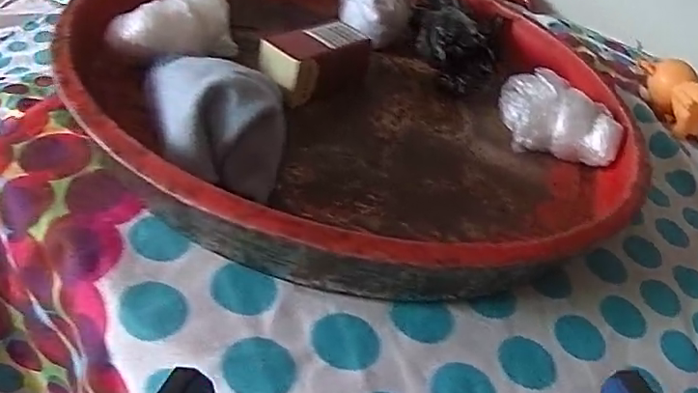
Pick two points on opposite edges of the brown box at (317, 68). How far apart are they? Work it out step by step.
True size ≈ 3.9 cm
Endpoints: (309, 28), (323, 95)
Size in the image = √((323 - 309)² + (95 - 28)²) = 68 px
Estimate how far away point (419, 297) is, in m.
0.230
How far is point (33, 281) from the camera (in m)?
0.209
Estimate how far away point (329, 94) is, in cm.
32.9
